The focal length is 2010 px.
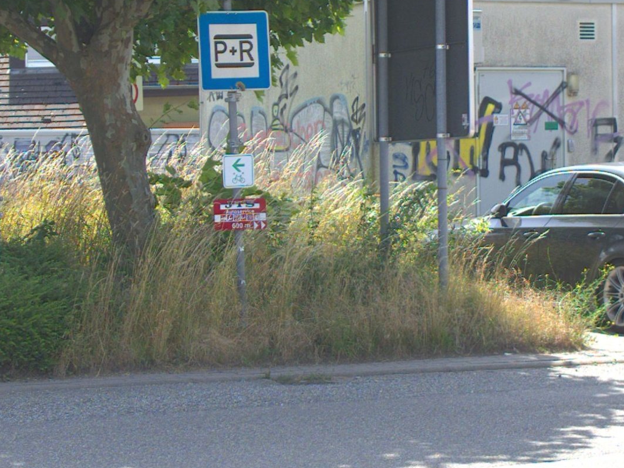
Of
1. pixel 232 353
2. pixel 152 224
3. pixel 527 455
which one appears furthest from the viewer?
pixel 152 224

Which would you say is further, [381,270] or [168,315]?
[381,270]

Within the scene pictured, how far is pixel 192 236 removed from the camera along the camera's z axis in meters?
16.5

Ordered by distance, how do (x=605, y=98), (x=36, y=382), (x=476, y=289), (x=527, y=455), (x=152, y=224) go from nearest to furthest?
(x=527, y=455), (x=36, y=382), (x=476, y=289), (x=152, y=224), (x=605, y=98)

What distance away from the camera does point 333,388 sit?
44.3 feet

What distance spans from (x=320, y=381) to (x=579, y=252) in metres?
4.29

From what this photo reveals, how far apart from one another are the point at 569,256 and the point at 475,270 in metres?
0.75

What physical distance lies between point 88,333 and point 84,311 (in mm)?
217

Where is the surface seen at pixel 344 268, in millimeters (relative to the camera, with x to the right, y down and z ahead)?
(254, 259, 15548)

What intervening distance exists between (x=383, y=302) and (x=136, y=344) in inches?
85.2

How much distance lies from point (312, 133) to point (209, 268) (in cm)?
1108

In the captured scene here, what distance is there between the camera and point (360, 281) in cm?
1545

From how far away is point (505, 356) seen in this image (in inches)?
592

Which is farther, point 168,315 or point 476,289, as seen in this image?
point 476,289

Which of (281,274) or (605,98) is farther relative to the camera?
(605,98)

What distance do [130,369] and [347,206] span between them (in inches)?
264

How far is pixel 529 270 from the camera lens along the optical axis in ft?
51.6

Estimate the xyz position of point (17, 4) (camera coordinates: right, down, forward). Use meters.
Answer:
(-2.48, -1.92, 16.83)

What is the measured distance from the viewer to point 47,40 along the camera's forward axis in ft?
55.6

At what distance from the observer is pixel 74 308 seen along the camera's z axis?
14027 mm

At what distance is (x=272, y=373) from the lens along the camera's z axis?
14.2 metres

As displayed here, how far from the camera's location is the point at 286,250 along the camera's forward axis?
53.4 feet

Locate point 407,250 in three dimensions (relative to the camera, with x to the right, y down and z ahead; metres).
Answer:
(0.76, 0.13, 16.05)
